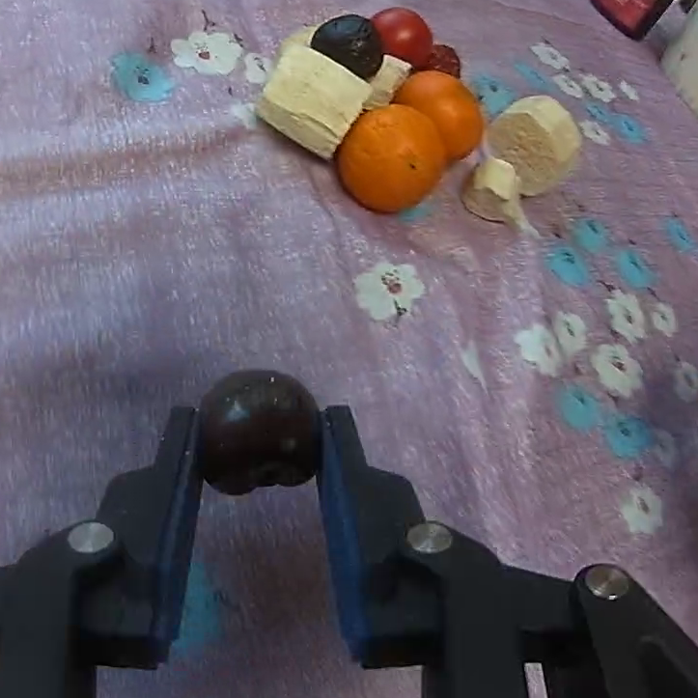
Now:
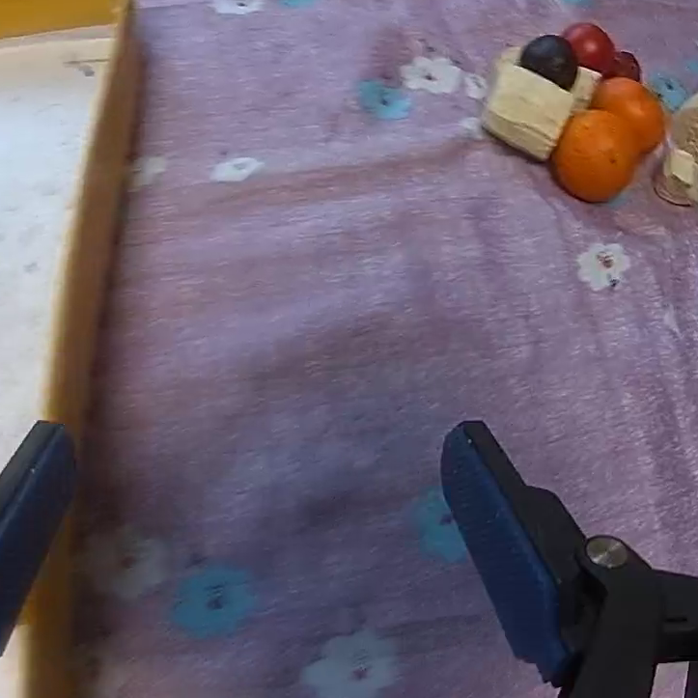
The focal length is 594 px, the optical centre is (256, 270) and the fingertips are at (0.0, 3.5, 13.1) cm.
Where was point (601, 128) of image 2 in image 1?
[402, 127]
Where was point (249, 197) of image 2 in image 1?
out of view
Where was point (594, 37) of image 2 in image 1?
[409, 24]
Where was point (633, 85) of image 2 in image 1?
[449, 81]
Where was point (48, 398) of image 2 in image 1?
out of view
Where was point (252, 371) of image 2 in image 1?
out of view
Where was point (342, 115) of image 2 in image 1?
[89, 93]
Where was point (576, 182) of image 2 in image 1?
[364, 187]
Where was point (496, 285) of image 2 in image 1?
[249, 310]
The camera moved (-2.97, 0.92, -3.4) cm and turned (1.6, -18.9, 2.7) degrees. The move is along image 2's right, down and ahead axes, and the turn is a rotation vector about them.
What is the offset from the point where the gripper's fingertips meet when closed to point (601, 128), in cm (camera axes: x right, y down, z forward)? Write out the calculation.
Match in image 1: (402, 127)
Lens distortion: too large to triangulate
Estimated depth ≈ 19.2 cm
Right of the camera ≈ 13.0 cm
Down from the camera ≈ -5.3 cm
Offset = (right, down, depth) − fingertips = (13.0, -5.3, 19.2) − (0.0, 3.5, 13.1) = (13.0, -8.8, 6.1) cm
Would closing now pinch that exact spot? no
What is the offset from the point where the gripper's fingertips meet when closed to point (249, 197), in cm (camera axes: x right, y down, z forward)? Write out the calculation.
Match in image 1: out of view, so can't triangulate
Estimated depth ≈ 21.7 cm
Right of the camera = (x − centre x) × depth / focal length = (249 − 256) × 21.7 / 594 = -0.3 cm
Down from the camera = (y − centre y) × depth / focal length = (197 − 270) × 21.7 / 594 = -2.7 cm
Offset = (right, down, depth) − fingertips = (-0.3, -2.7, 21.7) − (0.0, 3.5, 13.1) = (-0.3, -6.2, 8.6) cm
Would closing now pinch that exact spot? no
